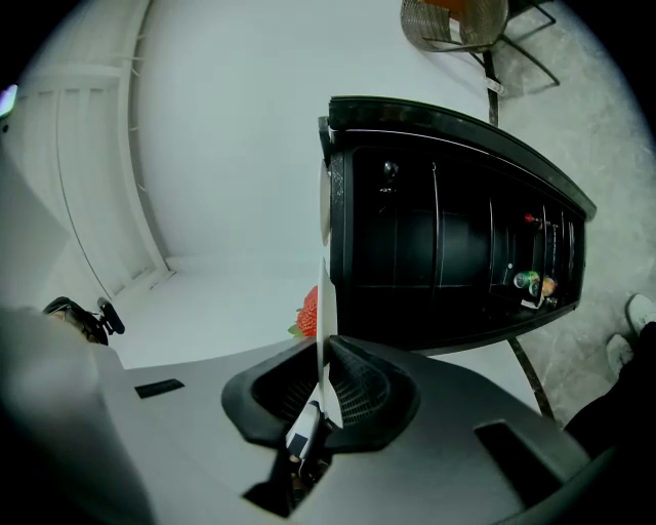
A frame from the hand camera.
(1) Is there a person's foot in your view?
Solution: Yes, on the right.
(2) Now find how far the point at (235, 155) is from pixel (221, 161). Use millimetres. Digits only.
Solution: 101
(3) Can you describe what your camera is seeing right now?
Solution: I'm looking through a fisheye view at a black shelf-like unit with dividers and a few small colourful items inside, set against pale surfaces. Part of a gripper is at the bottom, with something red and strawberry-like beside it. There is a chair at the top, and someone's white shoes and dark trouser leg show on the right.
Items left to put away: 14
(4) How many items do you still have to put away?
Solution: I still have 14 items to put away.
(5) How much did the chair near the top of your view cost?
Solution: Can't tell from the photo.
